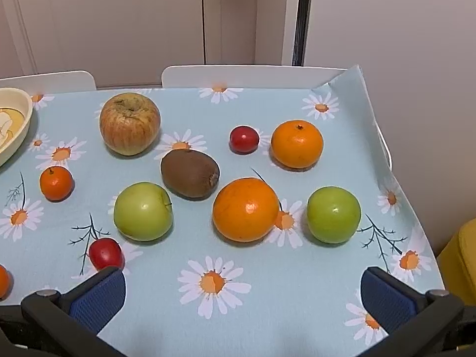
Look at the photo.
Q1. If the image is read out row by row starting from the top, is the kiwi reached before the large blotchy apple at [129, 116]?
A1. no

Q2. A person stands in front of the camera, facing it. Which of their hands, right or left, is farther from the green apple at [142, 207]?
A2. left

Q3. If a banner gradually covered the image from the top down, which of the kiwi or the large blotchy apple at [129, 116] would be hidden first?
A3. the large blotchy apple

Q4. Which side, left or right, should the arm veer to avoid clipping the green apple at [142, 207]?
A4. right

